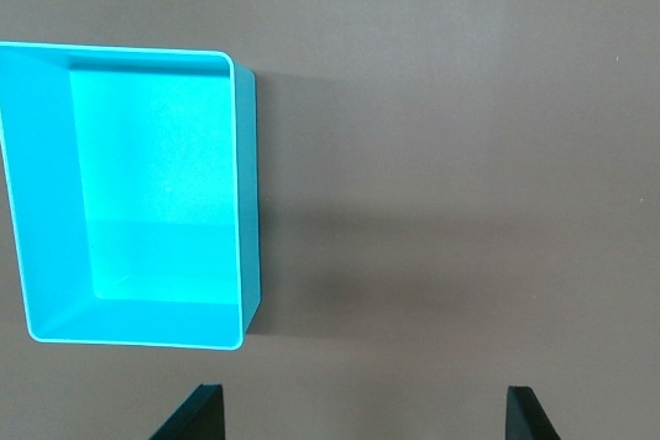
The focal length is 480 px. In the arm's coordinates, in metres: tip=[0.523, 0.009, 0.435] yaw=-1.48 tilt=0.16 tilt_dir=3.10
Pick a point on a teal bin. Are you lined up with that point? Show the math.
Teal bin: at (247, 198)
Where the gripper would land: (396, 176)
Offset right in the picture ≈ -0.170 m
Offset up in the picture ≈ -0.012 m
Picture right, in the arm's axes = (cos(yaw), sin(yaw)) = (cos(-1.48), sin(-1.48)) = (0.091, -0.996)
Picture up, in the arm's axes = (-sin(yaw), cos(yaw)) = (0.996, 0.091)
Move = offset right × picture right + offset up × picture up = -0.170 × (0.091, -0.996) + (-0.012) × (0.996, 0.091) = (-0.027, 0.168) m
Goal = tip + move = (0.523, 0.009) + (-0.027, 0.168) = (0.496, 0.177) m
Length of the move = √((-0.027)² + 0.168²) = 0.170 m
Lined up (within 0.02 m)? 0.170 ≥ 0.02, so no
